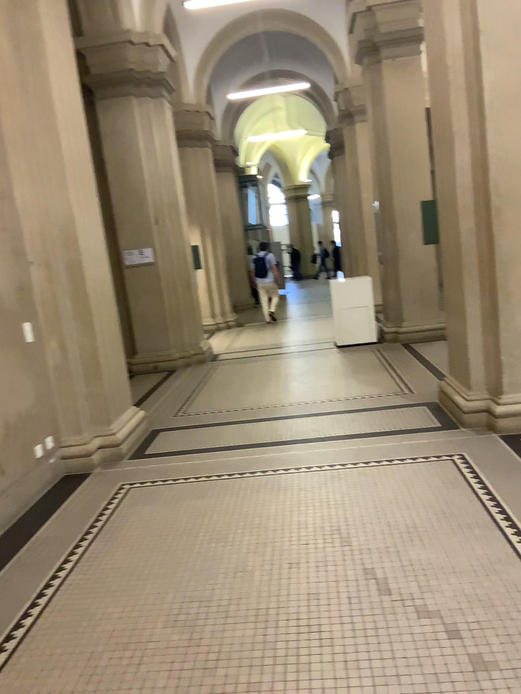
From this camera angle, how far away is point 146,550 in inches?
125

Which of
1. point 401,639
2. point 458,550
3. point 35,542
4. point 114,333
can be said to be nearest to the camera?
point 401,639

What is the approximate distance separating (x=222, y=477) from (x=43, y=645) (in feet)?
5.95

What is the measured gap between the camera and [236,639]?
7.72 feet

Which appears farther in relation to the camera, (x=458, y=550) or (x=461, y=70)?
(x=461, y=70)

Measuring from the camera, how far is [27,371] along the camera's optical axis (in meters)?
4.15

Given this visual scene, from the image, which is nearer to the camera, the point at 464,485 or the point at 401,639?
the point at 401,639

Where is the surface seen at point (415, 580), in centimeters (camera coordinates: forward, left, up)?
(260, -70, -108)

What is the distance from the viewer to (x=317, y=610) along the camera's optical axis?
2.48m

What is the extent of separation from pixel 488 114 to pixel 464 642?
135 inches

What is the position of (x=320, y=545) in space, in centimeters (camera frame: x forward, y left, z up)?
(301, -32, -107)

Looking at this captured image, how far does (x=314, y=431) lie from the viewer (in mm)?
4836

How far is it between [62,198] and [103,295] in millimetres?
827

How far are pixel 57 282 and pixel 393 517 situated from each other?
3.02 m

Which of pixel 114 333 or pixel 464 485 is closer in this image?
pixel 464 485

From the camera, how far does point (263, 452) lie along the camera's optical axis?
448 centimetres

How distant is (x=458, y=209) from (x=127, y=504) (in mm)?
3181

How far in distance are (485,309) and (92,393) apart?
3.19 metres

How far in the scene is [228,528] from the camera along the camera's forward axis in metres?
3.31

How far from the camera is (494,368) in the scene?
4.42 m

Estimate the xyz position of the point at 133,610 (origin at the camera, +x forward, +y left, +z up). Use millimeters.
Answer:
(2635, 574, -1232)

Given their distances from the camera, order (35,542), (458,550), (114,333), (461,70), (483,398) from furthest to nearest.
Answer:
(114,333) → (483,398) → (461,70) → (35,542) → (458,550)

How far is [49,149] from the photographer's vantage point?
4469mm
